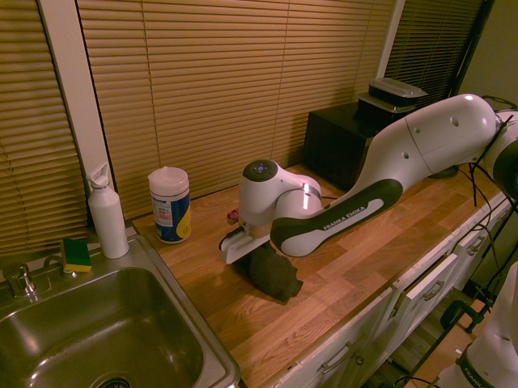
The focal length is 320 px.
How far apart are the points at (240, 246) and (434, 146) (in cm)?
45.6
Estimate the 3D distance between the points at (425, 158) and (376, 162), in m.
0.077
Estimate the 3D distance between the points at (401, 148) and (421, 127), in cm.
4.3
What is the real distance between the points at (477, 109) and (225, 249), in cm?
54.3
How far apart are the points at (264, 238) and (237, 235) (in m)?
0.089
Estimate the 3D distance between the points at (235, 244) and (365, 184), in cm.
33.1
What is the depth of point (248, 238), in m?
0.754
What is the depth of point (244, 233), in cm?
75.4
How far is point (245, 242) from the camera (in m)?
0.768
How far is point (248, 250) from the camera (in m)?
0.792
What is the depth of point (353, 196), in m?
0.549
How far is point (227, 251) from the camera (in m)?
0.741
